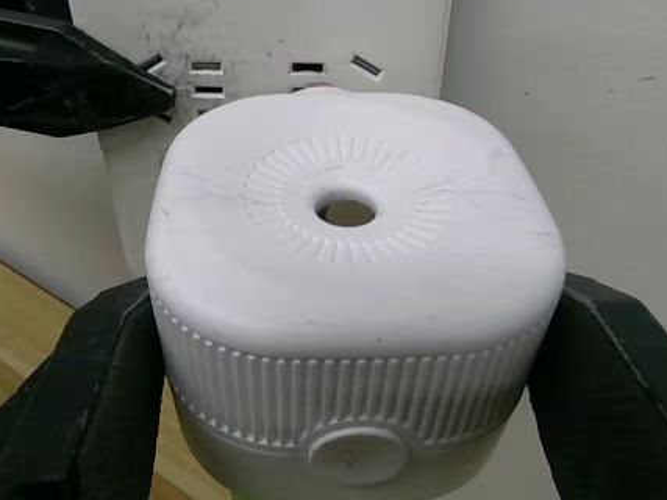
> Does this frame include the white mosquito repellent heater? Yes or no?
Yes
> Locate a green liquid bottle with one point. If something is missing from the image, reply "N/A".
N/A
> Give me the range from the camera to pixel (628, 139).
About 7 inches from the camera.
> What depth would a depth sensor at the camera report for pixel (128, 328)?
Approximately 3 inches.
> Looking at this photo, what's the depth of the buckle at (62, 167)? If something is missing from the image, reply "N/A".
N/A
